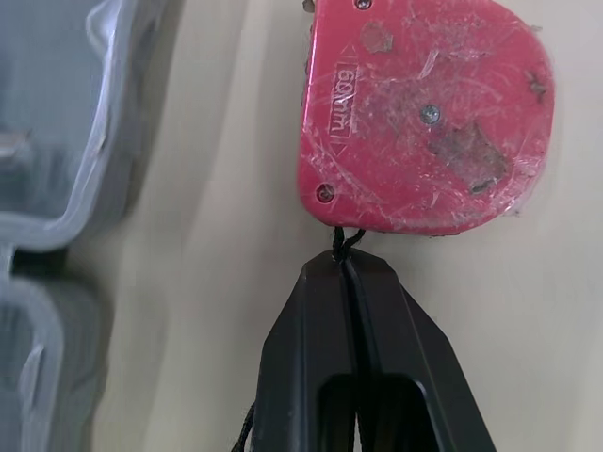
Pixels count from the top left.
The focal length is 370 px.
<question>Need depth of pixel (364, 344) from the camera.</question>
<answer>64 millimetres.</answer>
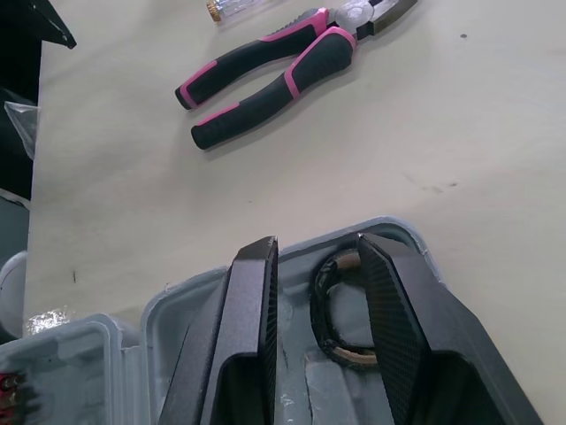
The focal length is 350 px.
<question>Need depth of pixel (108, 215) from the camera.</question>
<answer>215 millimetres.</answer>
